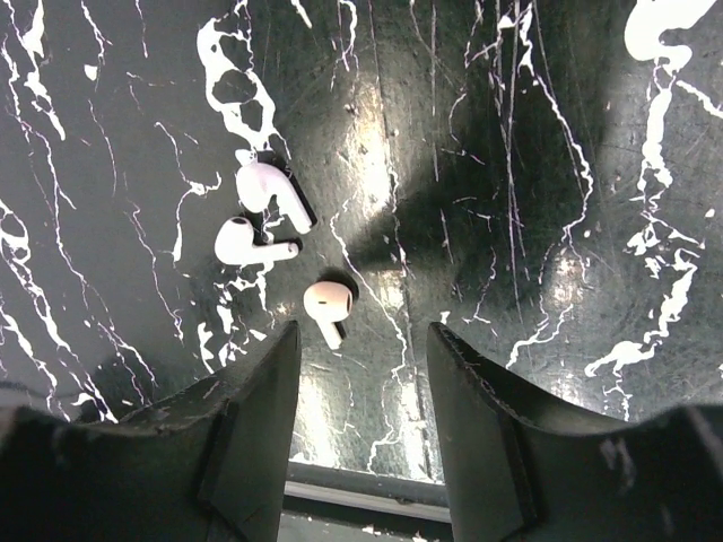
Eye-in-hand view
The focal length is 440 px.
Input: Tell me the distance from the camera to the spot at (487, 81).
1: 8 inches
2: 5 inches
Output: 2: 5 inches
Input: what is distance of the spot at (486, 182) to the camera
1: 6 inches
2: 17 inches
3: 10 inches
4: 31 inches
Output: 1: 6 inches
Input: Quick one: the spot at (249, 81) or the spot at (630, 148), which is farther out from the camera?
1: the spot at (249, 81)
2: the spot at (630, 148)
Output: 1: the spot at (249, 81)
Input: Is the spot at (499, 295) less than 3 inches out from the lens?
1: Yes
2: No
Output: 2: No
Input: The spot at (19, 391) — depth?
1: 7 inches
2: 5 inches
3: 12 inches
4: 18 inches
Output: 3: 12 inches
